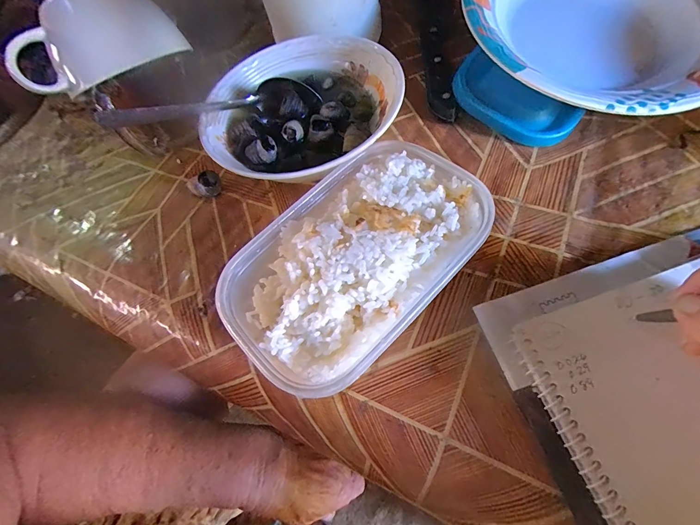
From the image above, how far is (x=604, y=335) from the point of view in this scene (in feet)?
0.61

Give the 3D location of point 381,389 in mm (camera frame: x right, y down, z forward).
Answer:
(20, 79, 206)

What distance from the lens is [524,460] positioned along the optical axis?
179 millimetres

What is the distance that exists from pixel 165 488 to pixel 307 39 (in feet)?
1.26

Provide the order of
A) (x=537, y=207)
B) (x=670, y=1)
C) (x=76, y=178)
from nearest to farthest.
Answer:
(x=537, y=207) → (x=670, y=1) → (x=76, y=178)

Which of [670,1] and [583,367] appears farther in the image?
[670,1]

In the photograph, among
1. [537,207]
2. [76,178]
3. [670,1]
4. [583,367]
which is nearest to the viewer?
[583,367]

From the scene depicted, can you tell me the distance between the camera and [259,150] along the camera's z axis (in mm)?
256

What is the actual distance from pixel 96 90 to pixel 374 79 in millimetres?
219

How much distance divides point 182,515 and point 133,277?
0.753 feet

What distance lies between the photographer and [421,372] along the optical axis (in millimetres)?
206

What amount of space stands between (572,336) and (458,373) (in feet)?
0.22

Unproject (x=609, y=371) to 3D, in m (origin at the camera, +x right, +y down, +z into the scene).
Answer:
(0.140, 0.059, 0.179)

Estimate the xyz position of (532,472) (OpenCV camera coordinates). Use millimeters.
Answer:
(97, 112, 176)

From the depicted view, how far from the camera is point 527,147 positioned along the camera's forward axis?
0.909ft

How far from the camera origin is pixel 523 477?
176 millimetres

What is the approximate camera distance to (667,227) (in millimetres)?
223

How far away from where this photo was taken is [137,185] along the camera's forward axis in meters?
0.32

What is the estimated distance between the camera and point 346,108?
0.28 metres

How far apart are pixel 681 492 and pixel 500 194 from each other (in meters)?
0.19

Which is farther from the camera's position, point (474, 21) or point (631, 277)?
point (474, 21)

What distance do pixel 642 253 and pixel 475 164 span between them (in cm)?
12.9

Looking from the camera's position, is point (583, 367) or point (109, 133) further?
point (109, 133)
